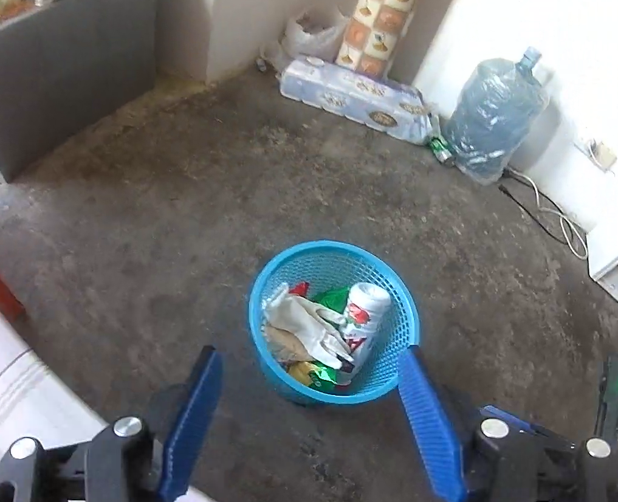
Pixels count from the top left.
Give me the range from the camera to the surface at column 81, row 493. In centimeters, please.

It's about 6.1 centimeters away.

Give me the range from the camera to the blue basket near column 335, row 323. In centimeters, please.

It's about 58.1 centimeters away.

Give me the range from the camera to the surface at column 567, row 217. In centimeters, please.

It's about 123.8 centimeters away.

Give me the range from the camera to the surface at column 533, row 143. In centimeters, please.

It's about 118.0 centimeters away.

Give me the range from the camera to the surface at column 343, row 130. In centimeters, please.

It's about 112.9 centimeters away.

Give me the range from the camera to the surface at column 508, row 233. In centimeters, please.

It's about 106.6 centimeters away.

